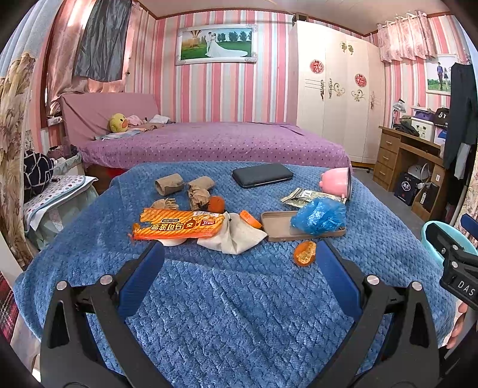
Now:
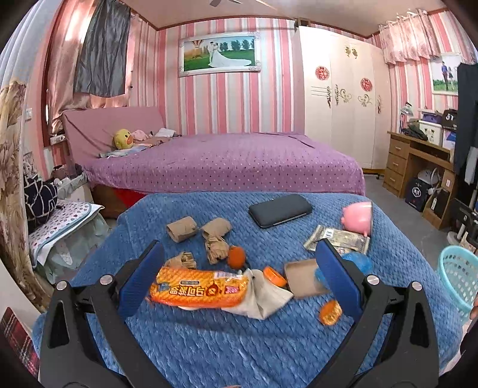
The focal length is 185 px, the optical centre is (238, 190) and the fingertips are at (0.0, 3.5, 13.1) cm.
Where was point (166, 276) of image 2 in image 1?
[150, 216]
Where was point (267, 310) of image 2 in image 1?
[241, 246]
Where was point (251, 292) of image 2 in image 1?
[227, 229]
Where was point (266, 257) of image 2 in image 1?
[245, 208]
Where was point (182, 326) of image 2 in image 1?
[158, 257]
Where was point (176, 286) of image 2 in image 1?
[157, 224]
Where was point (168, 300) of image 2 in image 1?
[148, 235]
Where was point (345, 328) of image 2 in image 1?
[321, 273]
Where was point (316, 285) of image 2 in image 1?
[291, 231]
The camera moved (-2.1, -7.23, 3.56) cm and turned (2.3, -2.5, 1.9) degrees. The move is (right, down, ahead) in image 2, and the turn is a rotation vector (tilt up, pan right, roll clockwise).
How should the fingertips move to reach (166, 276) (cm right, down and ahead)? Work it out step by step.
Match in image 1: (150, 216)
Lens distortion: too large to triangulate
Estimated depth: about 24.1 cm
Right of the camera: about -10.8 cm
Down from the camera: about 12.9 cm
Offset = (right, down, depth) - fingertips = (-10.8, 12.9, 24.1) - (0.0, 3.5, 13.1) = (-10.8, 9.4, 11.0) cm
If I closed now, would that point be between the fingertips? no
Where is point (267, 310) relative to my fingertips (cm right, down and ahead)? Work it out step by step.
Match in image 1: (241, 246)
Lens distortion: too large to triangulate
Estimated depth: about 20.2 cm
Right of the camera: about 3.8 cm
Down from the camera: about 15.7 cm
Offset = (right, down, depth) - fingertips = (3.8, 15.7, 20.2) - (0.0, 3.5, 13.1) = (3.8, 12.2, 7.1) cm
If I closed now, would that point be between the fingertips? no
